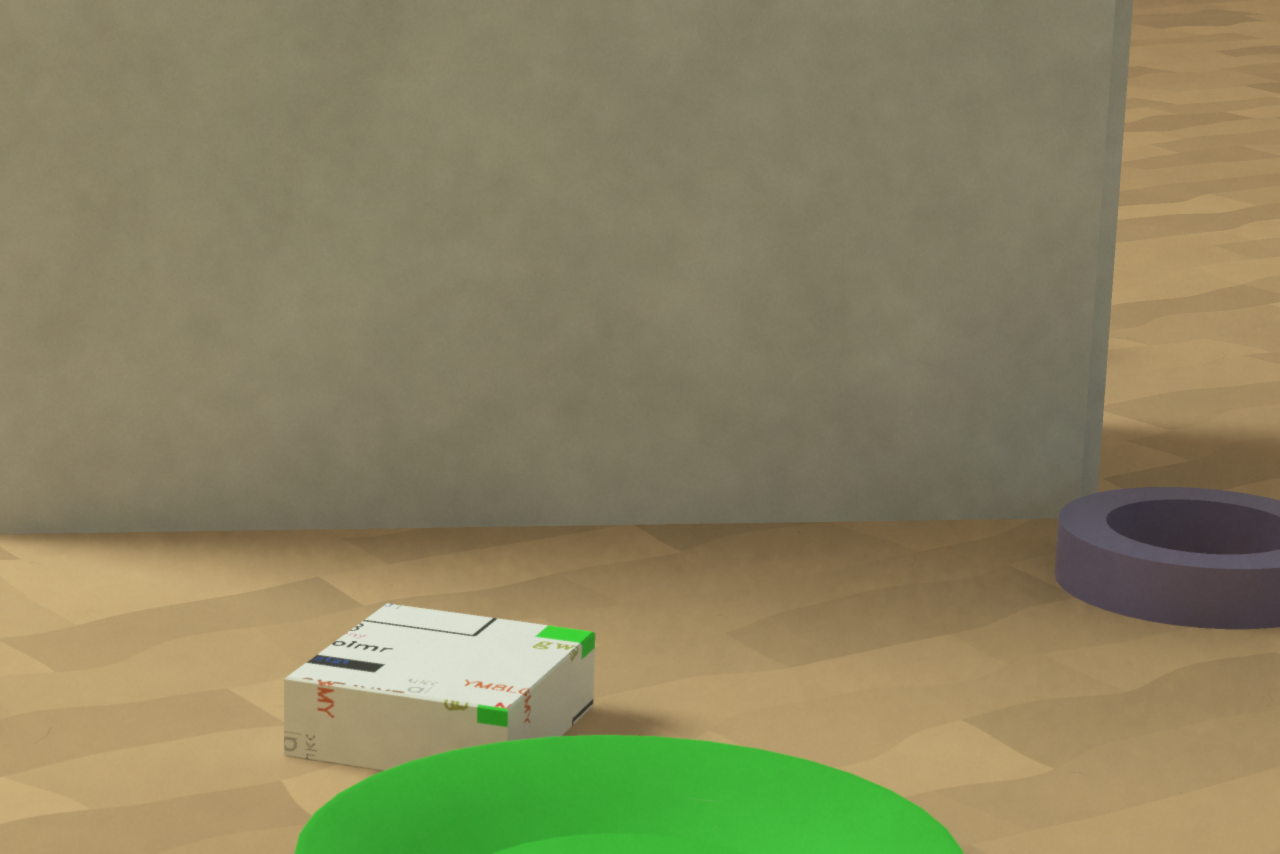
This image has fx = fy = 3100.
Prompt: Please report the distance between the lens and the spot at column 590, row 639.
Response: About 1.1 meters

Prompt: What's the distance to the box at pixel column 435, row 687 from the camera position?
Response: About 1.0 meters

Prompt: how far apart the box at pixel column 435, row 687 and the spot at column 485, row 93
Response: About 0.3 meters

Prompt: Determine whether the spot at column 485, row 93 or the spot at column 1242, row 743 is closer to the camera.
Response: The spot at column 1242, row 743

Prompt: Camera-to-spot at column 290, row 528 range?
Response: About 1.3 meters

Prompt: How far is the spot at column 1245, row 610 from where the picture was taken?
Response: About 1.2 meters

